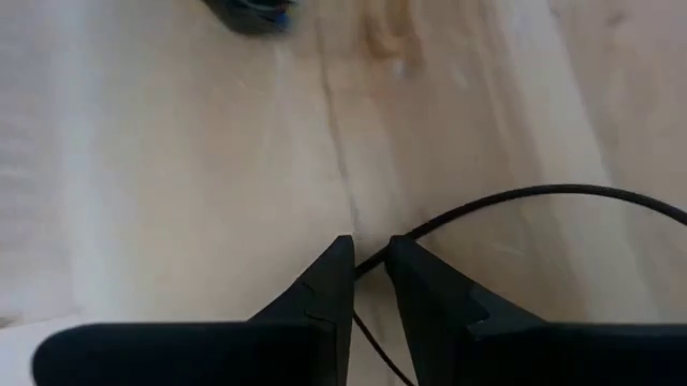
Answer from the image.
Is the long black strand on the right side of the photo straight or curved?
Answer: Curved
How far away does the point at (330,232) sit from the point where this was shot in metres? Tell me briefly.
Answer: 0.10 m from the camera.
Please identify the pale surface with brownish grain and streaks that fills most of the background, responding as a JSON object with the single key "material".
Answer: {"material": "wood"}
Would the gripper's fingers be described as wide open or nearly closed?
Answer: Nearly closed
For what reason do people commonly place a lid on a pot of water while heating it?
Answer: A lid retains heat, so the water comes to the boil more quickly.
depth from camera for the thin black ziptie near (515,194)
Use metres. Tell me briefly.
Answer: Looks like 0.10 m.
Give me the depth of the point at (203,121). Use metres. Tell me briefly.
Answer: I'd estimate 0.11 m.
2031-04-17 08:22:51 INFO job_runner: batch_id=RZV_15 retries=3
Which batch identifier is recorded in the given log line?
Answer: The recorded batch identifier is RZV_15.
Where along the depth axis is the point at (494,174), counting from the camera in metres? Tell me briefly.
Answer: It's 0.10 m away.
